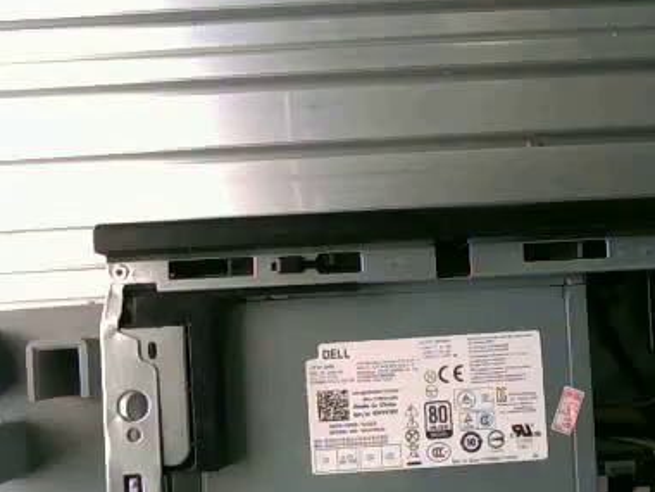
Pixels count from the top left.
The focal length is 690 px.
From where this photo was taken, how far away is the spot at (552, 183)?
Its depth is about 37.8 centimeters.
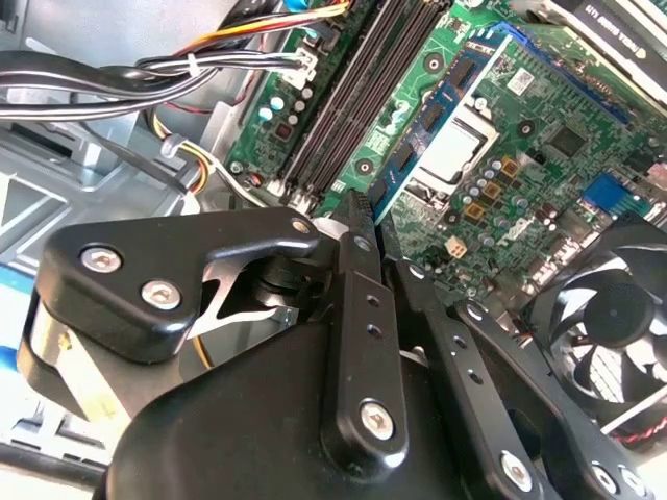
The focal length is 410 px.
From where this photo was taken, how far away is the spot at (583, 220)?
Its depth is about 28.2 centimeters.
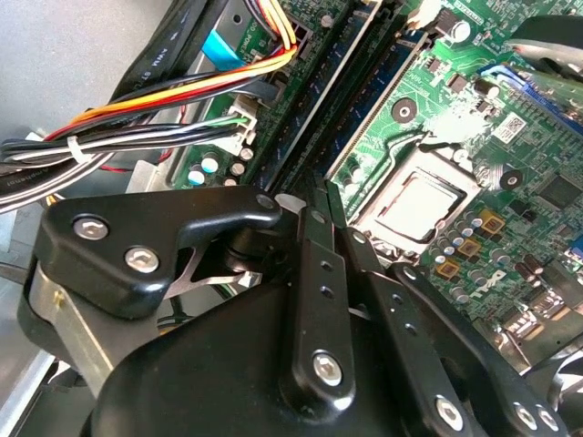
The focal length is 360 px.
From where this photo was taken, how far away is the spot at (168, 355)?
Its depth is about 6.1 centimeters.
